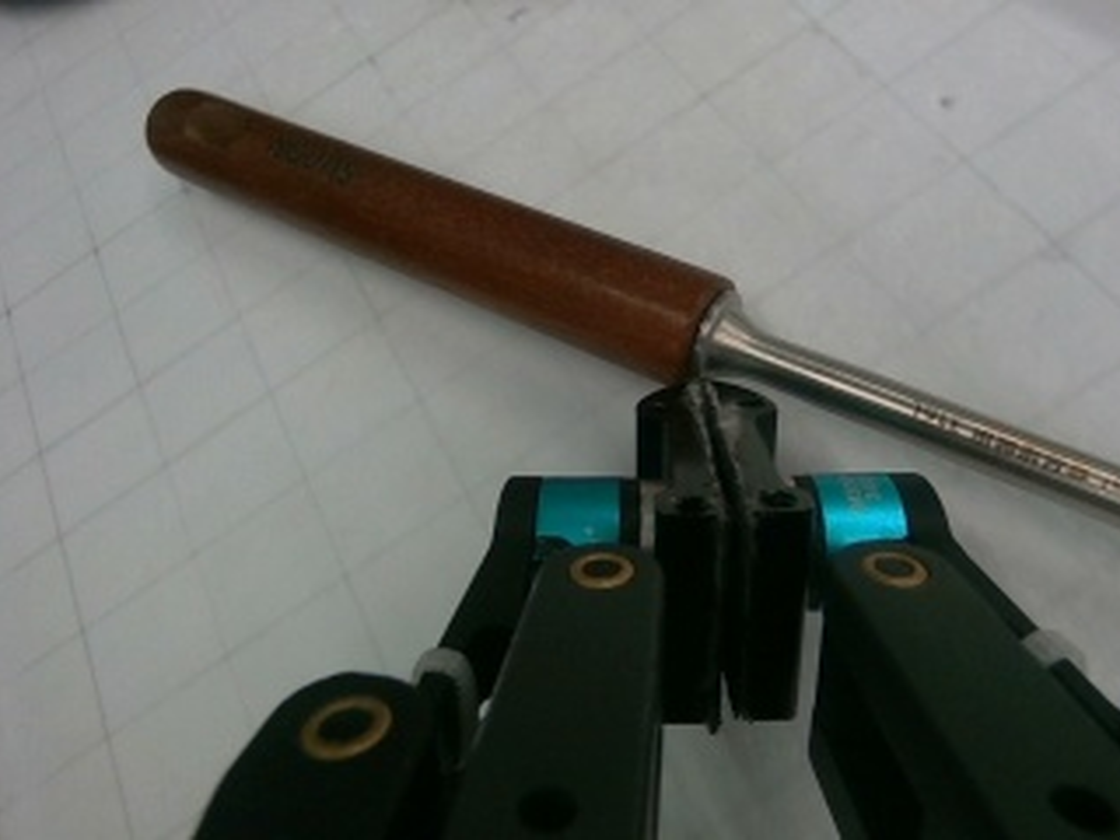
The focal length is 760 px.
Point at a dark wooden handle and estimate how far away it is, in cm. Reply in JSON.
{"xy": [579, 285], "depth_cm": 11.7}
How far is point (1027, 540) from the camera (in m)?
0.10
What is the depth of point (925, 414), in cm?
10.8
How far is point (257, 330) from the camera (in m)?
0.14
